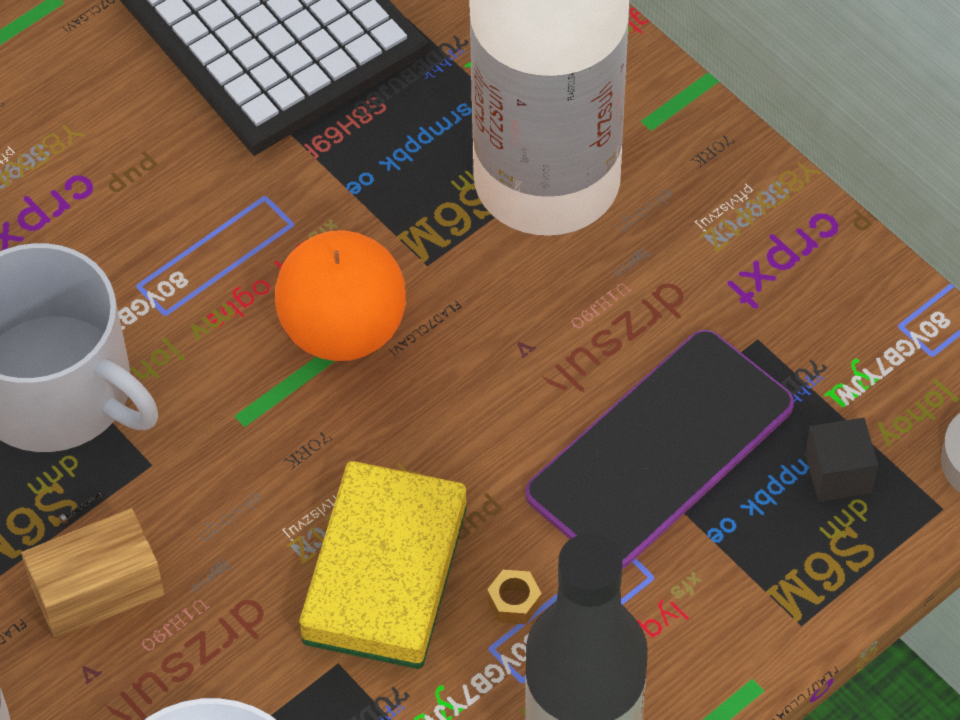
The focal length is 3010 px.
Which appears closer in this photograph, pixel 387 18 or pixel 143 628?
pixel 143 628

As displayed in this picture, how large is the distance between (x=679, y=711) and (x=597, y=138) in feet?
1.088

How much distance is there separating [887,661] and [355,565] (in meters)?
0.940

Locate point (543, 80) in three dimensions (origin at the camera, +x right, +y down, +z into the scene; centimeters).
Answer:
(3.5, -15.3, 164.9)

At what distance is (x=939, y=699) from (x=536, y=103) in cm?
95.3

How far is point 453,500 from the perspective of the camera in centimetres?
165.3

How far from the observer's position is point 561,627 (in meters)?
1.439

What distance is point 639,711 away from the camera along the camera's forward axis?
150.8 centimetres

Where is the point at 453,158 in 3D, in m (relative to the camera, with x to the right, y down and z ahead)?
(-0.016, -0.121, 1.807)

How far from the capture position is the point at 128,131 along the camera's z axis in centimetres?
182.1

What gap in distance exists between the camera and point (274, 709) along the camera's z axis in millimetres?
1617

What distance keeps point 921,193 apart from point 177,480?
60.2 cm

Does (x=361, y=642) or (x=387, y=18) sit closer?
(x=361, y=642)

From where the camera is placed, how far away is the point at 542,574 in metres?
1.658

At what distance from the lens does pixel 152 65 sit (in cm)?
184.7

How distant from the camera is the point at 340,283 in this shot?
1.680m

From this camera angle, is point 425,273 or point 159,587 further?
point 425,273
